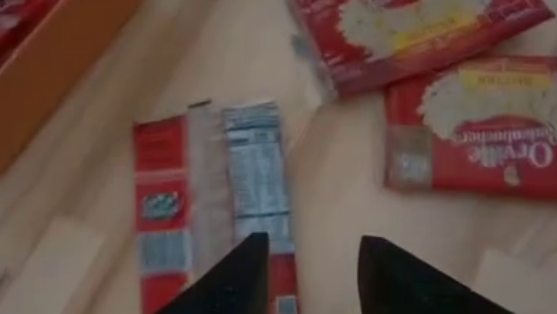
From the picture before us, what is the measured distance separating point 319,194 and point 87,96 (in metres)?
0.19

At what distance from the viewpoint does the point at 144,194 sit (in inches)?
11.98

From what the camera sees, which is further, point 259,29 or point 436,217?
point 259,29

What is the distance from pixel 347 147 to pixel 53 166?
0.690 feet

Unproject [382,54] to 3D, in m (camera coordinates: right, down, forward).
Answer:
(0.073, -0.072, 0.330)

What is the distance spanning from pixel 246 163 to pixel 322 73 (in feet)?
0.30

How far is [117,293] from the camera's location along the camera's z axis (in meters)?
0.30

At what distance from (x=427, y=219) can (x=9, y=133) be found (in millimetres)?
285

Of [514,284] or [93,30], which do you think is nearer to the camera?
[514,284]

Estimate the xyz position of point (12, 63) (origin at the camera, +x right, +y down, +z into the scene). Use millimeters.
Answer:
(-157, -55, 274)

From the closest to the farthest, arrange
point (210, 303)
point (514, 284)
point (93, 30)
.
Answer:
point (210, 303) → point (514, 284) → point (93, 30)

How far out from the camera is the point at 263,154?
31.3cm

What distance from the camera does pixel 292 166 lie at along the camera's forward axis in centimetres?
32.2

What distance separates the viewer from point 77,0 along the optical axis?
0.29 m

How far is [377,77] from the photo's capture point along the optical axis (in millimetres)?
325

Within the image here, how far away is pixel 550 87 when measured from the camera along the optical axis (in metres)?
0.32

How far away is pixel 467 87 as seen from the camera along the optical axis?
1.056 feet

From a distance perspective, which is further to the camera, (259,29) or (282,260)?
(259,29)

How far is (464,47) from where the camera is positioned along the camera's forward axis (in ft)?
1.07

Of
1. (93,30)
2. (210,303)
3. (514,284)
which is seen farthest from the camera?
(93,30)

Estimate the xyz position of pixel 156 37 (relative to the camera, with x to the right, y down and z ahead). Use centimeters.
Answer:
(-9.5, -9.2, 36.2)

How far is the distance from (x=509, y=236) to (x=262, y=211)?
0.16 m

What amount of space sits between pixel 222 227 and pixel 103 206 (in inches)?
3.52
